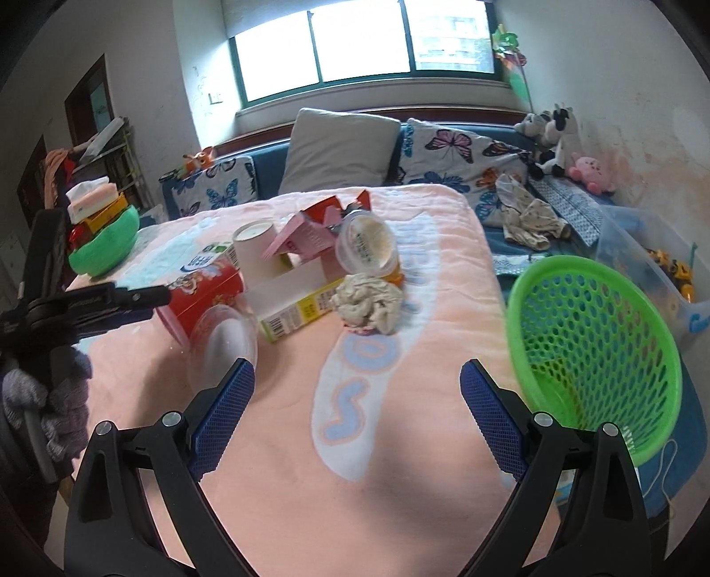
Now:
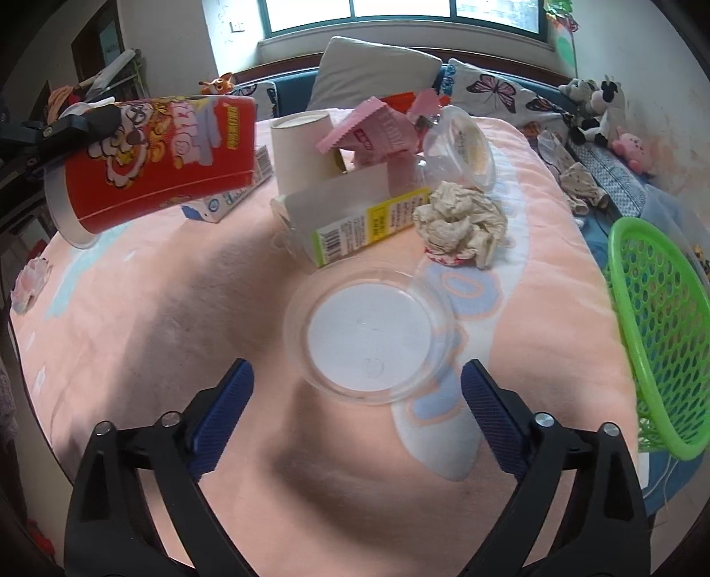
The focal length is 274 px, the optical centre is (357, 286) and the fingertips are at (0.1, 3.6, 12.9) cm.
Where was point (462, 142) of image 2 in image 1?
[361, 241]
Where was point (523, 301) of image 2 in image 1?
[416, 355]
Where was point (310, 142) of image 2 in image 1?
[259, 251]
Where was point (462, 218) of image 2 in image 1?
[362, 300]
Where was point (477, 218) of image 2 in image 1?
[375, 299]
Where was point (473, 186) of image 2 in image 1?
[369, 275]
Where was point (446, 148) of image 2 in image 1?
[346, 249]
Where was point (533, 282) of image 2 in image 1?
[428, 339]
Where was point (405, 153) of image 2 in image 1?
[330, 249]
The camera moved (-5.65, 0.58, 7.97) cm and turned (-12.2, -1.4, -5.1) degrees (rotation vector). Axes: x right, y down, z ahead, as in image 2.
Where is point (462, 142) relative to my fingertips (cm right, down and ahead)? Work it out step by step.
In image 1: (361, 241)
Lens distortion: too large to triangulate
Depth by eye ≈ 16.1 cm
Right of the camera ≈ 7.3 cm
Down from the camera ≈ -9.9 cm
Offset = (right, down, depth) - fingertips = (7.3, -9.9, 16.1) - (0.1, 3.6, 12.9) = (7.2, -13.5, 3.2) cm
Is that point where the fingertips would close? no
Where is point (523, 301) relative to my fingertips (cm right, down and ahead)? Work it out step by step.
In image 1: (416, 355)
Lens distortion: too large to triangulate
Depth by eye ≈ 16.2 cm
Right of the camera ≈ 11.3 cm
Down from the camera ≈ 1.0 cm
Offset = (right, down, depth) - fingertips = (11.3, 1.0, 16.2) - (0.1, 3.6, 12.9) = (11.2, -2.6, 3.3) cm
Is that point where the fingertips would close? no
